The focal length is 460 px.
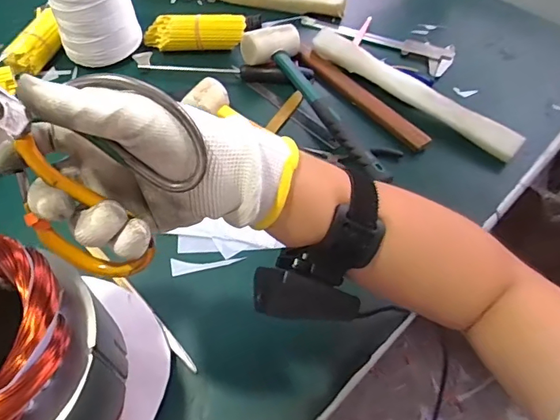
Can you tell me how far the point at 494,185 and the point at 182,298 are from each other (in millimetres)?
400

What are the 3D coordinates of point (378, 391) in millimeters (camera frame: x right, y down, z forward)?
(227, 427, 1181)

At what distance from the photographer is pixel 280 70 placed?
25.29 inches

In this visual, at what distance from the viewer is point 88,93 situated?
210mm

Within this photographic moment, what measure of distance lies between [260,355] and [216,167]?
0.272 m

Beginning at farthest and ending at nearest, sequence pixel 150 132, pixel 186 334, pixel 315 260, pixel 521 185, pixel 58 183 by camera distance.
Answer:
pixel 521 185, pixel 186 334, pixel 315 260, pixel 58 183, pixel 150 132

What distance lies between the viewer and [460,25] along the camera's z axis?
31.65 inches

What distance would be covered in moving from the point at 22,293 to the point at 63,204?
0.091m

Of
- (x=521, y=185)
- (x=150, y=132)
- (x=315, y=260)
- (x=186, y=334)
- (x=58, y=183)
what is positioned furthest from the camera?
(x=521, y=185)

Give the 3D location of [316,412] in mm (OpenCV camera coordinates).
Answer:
(29, 182, 445)

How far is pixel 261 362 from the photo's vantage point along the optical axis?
46.0 cm

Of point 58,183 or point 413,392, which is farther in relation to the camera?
point 413,392

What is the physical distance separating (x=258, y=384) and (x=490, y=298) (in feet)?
0.751

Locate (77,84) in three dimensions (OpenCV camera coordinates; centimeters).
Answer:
(-10.1, -6.2, 21.5)

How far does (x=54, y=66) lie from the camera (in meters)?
0.658

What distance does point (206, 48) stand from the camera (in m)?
0.667

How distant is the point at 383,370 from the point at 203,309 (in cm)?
82.3

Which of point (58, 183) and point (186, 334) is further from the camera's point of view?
point (186, 334)

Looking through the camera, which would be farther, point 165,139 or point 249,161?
point 249,161

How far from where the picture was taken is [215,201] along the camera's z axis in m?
0.260

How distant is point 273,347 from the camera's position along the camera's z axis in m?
0.466

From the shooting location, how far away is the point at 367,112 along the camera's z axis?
63.0cm

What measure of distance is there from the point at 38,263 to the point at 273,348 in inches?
9.73
